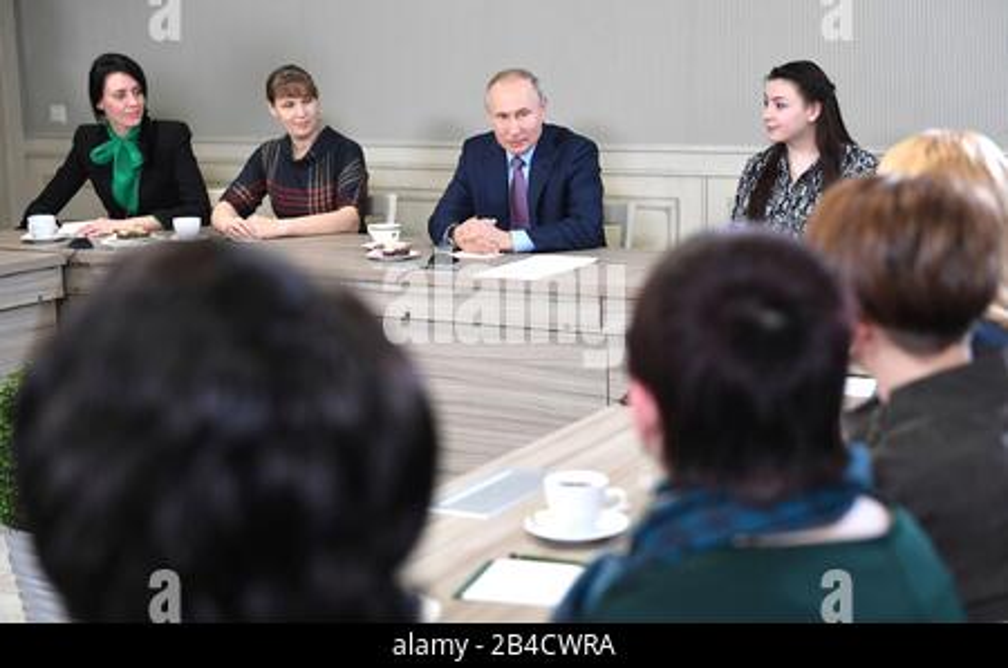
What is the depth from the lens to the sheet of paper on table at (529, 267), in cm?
357.2
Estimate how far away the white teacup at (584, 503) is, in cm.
159.3
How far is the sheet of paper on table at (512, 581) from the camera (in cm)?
147.1
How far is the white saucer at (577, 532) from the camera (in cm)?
161.4
